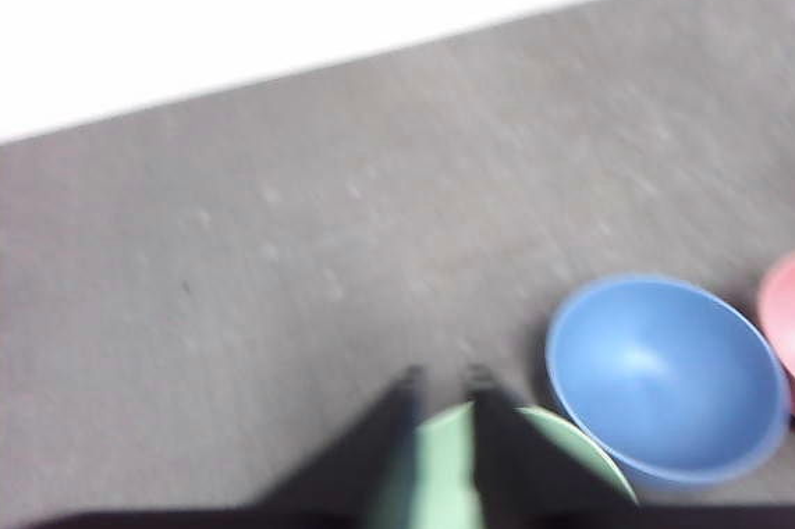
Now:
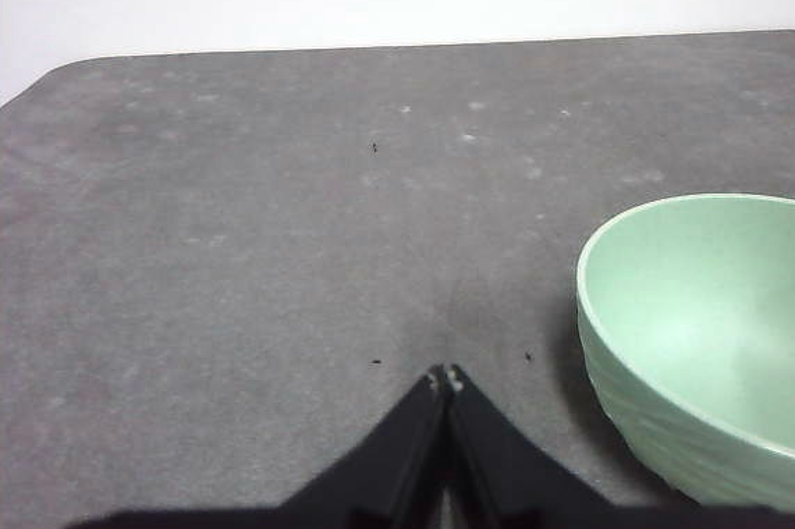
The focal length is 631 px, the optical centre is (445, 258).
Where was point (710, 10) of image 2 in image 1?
[473, 13]
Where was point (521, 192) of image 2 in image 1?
[329, 326]
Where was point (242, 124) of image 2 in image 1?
[46, 278]
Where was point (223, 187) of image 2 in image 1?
[54, 384]
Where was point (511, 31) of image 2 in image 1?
[290, 66]
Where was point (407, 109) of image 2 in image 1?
[207, 217]
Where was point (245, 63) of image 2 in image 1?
[19, 164]
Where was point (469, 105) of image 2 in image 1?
[267, 199]
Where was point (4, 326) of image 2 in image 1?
out of view
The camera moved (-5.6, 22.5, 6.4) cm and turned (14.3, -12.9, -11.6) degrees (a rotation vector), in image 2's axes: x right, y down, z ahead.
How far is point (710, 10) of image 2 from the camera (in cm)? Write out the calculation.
In image 1: (473, 13)
Lens distortion: small
With the camera's turn undone = (473, 13) rotated by (-14.3, 12.9, 11.6) degrees = (646, 199)
Disparity in y = 199 − 10 = 189 px
Pixels from centre = 199 − 258 = -59 px
Depth = (focal length × move down − pixels from centre × move ahead) / disparity = (631 × 22.5 − (-59) × 6.4) / 189 = (14197.5 − (-377.6)) / 189 = 14575.1 / 189 = 77.1 cm
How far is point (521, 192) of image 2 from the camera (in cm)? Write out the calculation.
In image 1: (329, 326)
Lens distortion: small
With the camera's turn undone = (329, 326) rotated by (-14.3, 12.9, 11.6) degrees = (442, 478)
Disparity in y = 478 − 192 = 286 px
Pixels from centre = 478 − 258 = 220 px
Depth = (focal length × move down − pixels from centre × move ahead) / disparity = (631 × 22.5 − 220 × 6.4) / 286 = (14197.5 − 1408) / 286 = 12789.5 / 286 = 44.7 cm
